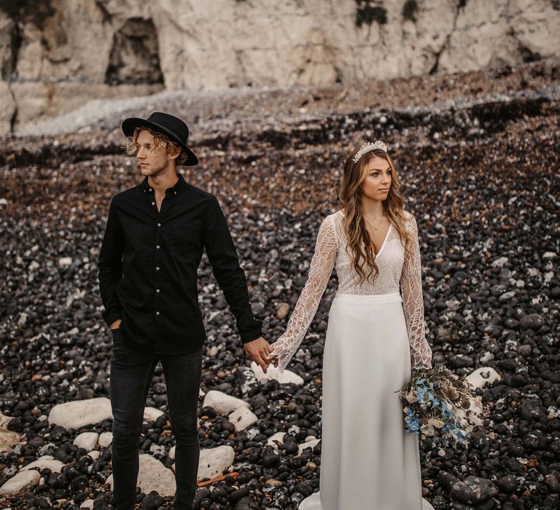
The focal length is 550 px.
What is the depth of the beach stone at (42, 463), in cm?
487.1
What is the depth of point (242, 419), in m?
5.469
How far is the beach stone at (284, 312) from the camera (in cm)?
785.2
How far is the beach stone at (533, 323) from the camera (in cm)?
639.8
